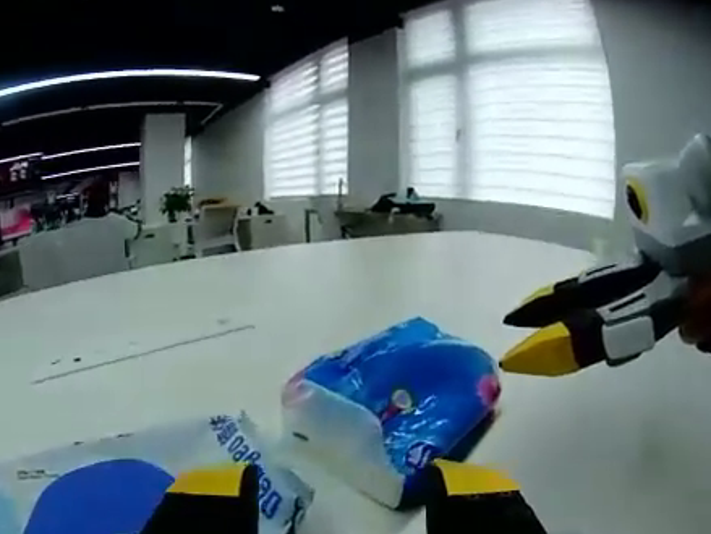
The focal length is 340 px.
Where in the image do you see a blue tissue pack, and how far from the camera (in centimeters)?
[397, 398], 19.5 centimeters

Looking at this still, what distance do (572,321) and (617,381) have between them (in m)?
0.19

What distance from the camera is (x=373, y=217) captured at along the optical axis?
267.7 centimetres

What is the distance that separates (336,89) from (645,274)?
3892 mm

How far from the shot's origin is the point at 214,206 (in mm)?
2901

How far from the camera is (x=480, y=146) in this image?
2.25m

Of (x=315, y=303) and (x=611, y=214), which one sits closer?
(x=315, y=303)

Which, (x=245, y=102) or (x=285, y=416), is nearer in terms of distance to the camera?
(x=285, y=416)

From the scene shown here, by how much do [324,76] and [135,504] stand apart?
167.62 inches

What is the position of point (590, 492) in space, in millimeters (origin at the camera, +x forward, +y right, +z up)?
(138, 146, -131)

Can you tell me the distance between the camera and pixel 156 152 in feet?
16.95

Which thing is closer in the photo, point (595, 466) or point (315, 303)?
point (595, 466)

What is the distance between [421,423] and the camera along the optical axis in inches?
7.16

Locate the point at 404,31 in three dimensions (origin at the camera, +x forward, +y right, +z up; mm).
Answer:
(2626, 448, 2211)

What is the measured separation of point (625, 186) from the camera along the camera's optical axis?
16.7 cm

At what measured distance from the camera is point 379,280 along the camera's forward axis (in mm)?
665

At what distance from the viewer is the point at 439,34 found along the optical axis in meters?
2.34

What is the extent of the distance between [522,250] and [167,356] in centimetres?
124.0

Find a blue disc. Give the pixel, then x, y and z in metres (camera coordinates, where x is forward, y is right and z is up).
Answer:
(97, 512), at (0.102, -0.133, -0.119)
